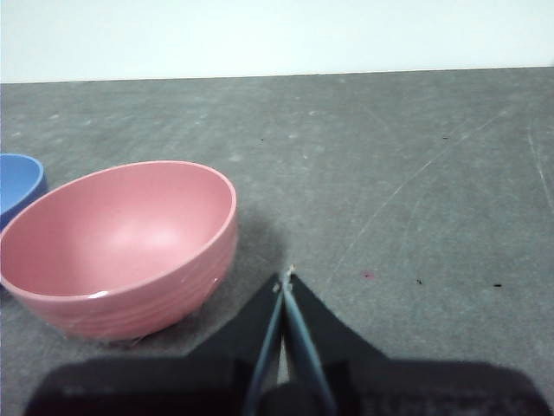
pixel (x=231, y=98) depth ... 26 inches
camera depth of pixel (x=293, y=330) ... 4 inches
pixel (x=71, y=98) / pixel (x=281, y=31) distance ... 16 inches
pixel (x=281, y=31) range from camera ... 28 inches
